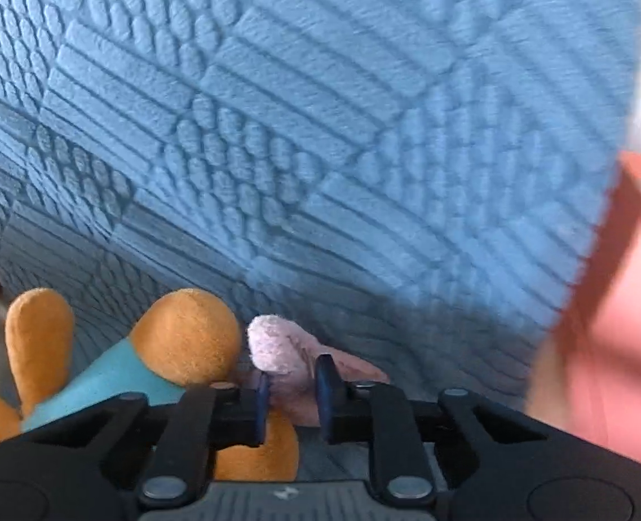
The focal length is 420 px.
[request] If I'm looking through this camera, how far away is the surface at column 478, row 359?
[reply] The camera is 20.0 cm from the surface at column 478, row 359.
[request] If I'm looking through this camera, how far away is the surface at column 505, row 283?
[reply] The camera is 17.6 cm from the surface at column 505, row 283.
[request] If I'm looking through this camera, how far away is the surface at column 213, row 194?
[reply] The camera is 16.2 cm from the surface at column 213, row 194.
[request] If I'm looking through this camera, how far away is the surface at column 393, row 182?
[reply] The camera is 15.4 cm from the surface at column 393, row 182.
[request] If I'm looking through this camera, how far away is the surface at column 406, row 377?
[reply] The camera is 21.8 cm from the surface at column 406, row 377.
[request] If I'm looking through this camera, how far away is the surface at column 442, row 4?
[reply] The camera is 10.7 cm from the surface at column 442, row 4.
